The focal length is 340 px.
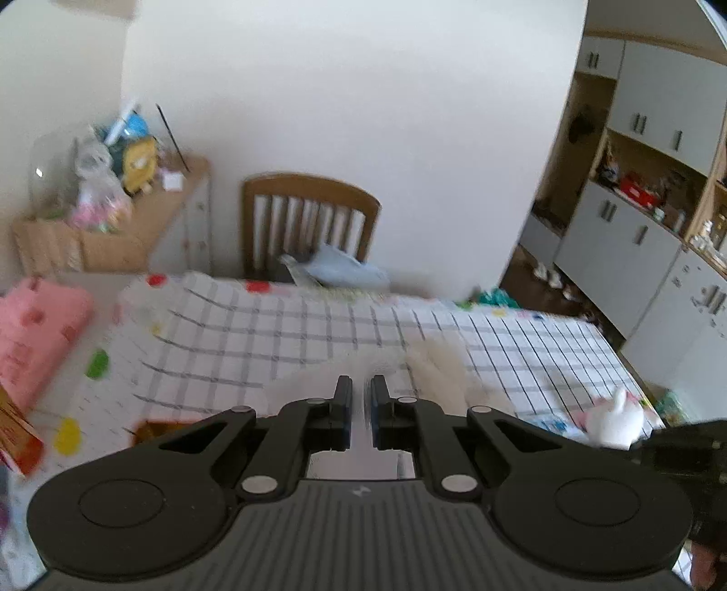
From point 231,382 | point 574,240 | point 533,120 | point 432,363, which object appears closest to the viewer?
point 231,382

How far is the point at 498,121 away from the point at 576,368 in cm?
94.3

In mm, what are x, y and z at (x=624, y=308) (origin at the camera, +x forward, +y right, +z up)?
(1832, 1820, -40)

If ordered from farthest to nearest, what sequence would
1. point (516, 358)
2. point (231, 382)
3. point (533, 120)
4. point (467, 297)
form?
point (467, 297) > point (533, 120) > point (516, 358) > point (231, 382)

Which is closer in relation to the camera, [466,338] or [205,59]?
[466,338]

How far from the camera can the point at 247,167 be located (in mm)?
1030

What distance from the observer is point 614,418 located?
375 mm

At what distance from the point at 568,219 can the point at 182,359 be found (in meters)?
3.063

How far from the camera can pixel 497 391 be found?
481 millimetres

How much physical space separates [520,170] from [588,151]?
1892mm

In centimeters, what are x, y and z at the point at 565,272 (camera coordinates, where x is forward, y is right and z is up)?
(242.6, 168.2, 24.7)

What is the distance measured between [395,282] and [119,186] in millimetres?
1099

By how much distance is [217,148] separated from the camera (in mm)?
967

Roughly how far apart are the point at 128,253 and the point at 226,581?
2.096ft

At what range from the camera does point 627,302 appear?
1.808 metres

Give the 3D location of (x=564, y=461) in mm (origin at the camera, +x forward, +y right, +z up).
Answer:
(60, 46, -35)

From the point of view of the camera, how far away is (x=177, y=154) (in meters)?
0.880

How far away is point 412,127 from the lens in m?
1.041

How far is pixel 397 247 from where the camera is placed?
1.326 metres

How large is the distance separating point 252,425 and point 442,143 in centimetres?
121.2

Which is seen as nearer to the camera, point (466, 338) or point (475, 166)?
point (466, 338)

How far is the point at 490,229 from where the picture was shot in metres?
1.342

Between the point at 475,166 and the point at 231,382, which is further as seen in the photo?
the point at 475,166
